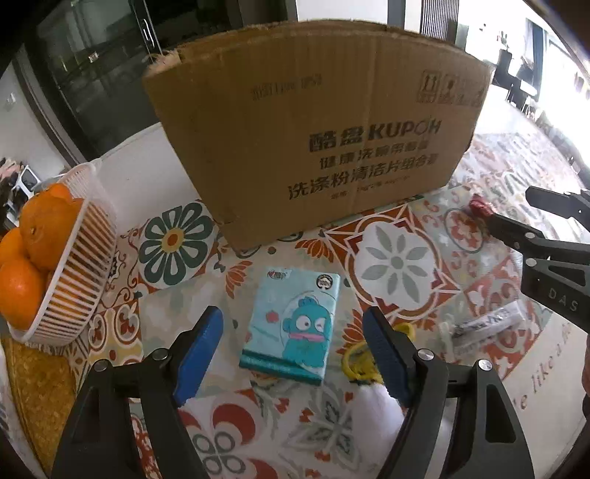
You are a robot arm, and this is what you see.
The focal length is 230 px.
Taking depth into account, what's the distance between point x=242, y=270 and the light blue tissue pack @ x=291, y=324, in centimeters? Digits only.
7.1

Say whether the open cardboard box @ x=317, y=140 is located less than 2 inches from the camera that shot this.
no

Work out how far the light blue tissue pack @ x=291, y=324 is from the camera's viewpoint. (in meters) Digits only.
0.128

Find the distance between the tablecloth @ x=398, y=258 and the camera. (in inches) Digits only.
6.7

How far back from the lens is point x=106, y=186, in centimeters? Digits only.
27.6

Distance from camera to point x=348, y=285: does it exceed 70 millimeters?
yes

